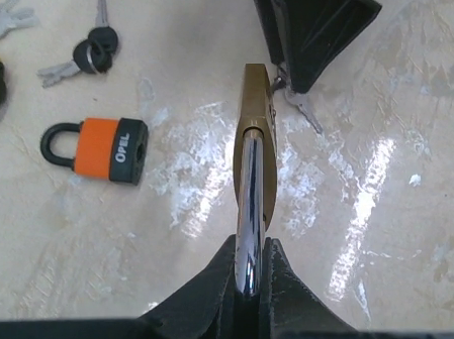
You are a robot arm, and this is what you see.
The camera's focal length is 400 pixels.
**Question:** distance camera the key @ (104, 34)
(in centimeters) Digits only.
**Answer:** 29.5

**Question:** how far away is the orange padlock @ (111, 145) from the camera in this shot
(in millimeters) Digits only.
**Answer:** 268

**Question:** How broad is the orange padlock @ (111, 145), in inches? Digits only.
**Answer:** 1.6

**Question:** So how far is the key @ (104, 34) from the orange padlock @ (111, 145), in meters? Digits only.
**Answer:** 0.092

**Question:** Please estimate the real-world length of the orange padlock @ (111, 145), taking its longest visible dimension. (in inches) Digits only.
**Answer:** 2.9

